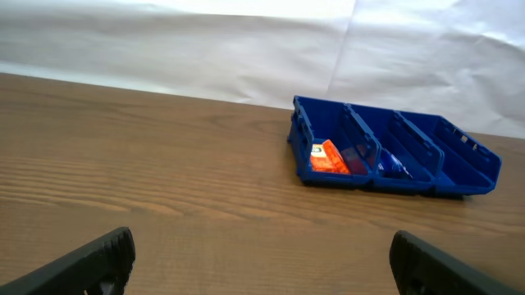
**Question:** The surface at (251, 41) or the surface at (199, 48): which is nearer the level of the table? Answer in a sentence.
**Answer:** It's the surface at (199, 48).

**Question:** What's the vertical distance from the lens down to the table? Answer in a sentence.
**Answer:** The camera is at 24.7 centimetres.

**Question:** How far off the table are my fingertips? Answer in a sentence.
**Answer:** The drop is 16.6 centimetres.

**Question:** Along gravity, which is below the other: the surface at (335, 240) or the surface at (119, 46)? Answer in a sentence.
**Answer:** The surface at (335, 240) is lower.

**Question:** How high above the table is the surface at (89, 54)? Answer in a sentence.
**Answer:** Its height is 6.8 centimetres.

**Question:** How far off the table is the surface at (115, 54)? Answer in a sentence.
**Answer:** Its height is 7.6 centimetres.

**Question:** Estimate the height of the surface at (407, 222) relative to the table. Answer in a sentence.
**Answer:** Its height is 0.0 centimetres.

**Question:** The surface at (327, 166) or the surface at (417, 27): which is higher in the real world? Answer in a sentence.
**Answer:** It's the surface at (417, 27).

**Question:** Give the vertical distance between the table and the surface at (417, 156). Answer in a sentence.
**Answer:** Its height is 5.2 centimetres.

